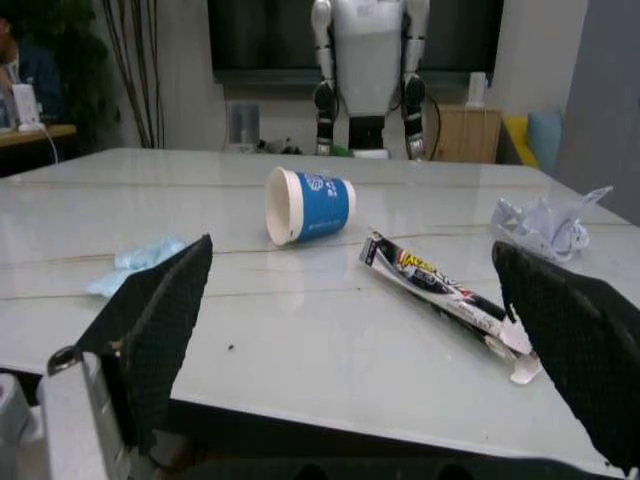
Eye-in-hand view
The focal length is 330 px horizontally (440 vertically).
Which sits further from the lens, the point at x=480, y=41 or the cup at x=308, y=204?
The point at x=480, y=41, I'd say.
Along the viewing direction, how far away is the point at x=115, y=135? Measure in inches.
Somewhere near 110.6 inches.
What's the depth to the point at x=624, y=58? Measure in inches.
46.5 inches, roughly.
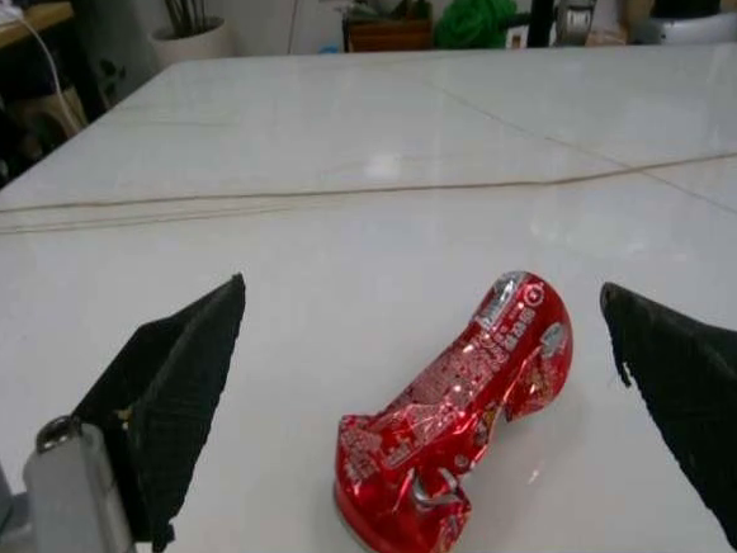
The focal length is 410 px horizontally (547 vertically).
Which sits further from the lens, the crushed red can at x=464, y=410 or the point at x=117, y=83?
The point at x=117, y=83, I'd say.
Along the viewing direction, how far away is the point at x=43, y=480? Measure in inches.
Somewhere near 2.5 inches.
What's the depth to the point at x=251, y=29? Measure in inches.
88.4 inches, roughly.
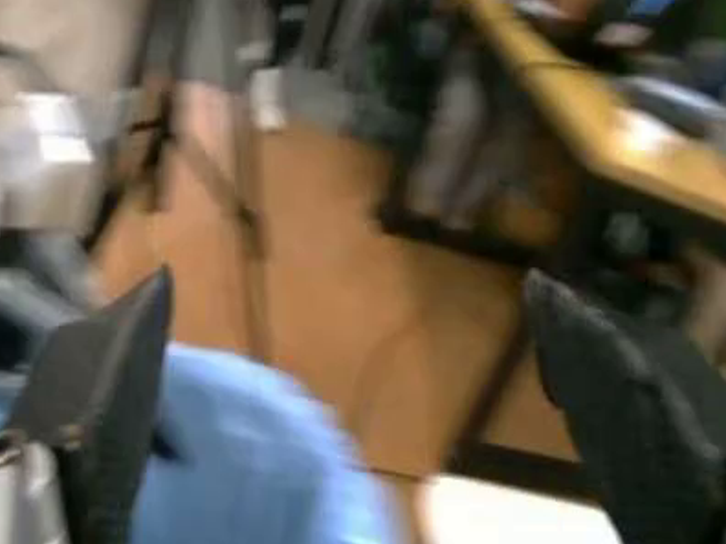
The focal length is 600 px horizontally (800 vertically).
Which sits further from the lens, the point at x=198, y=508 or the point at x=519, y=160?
The point at x=519, y=160, I'd say.
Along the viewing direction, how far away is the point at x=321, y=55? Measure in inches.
Somewhere near 111.3 inches.
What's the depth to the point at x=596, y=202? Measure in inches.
49.6 inches, roughly.
